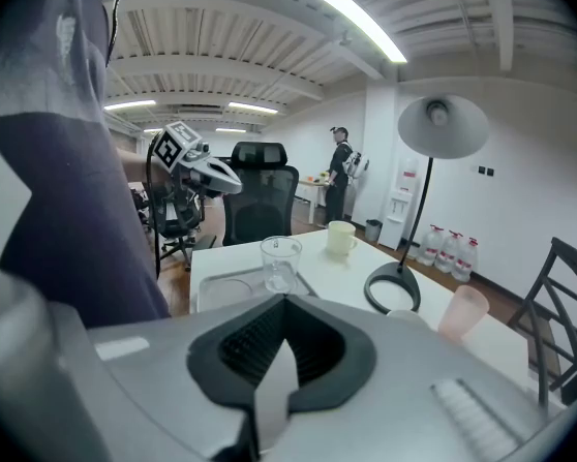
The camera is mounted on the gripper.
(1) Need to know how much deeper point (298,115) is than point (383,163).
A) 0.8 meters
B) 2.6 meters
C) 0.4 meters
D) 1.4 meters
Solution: D)
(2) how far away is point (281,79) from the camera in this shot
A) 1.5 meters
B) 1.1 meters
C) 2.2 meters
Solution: C)
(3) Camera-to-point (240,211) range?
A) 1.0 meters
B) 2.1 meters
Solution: A)
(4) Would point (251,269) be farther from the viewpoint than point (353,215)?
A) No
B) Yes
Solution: A)
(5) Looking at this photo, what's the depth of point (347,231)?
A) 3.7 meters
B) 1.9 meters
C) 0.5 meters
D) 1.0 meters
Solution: C)
